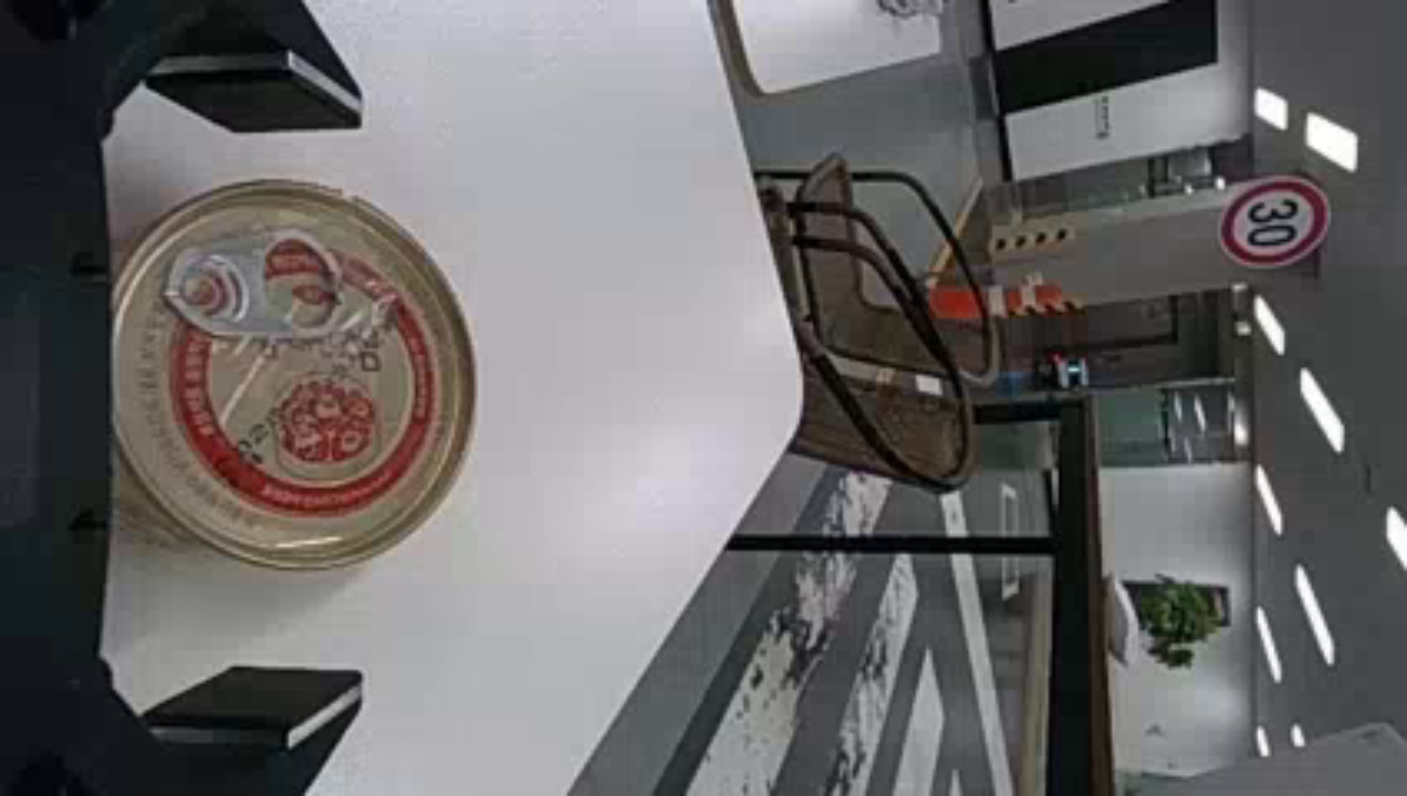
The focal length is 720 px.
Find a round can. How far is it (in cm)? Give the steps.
Pixel: (296, 376)
Opposite edges: (293, 184), (293, 565)
Apparent size = 565 - 184 = 381 px
True size ≈ 7.4 cm
Distance from the camera = focal length * true size / apparent size = 720 * 7.4 / 381 = 14.0 cm
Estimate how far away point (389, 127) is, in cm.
19.6
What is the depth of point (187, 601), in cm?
14.4
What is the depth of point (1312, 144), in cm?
566.1
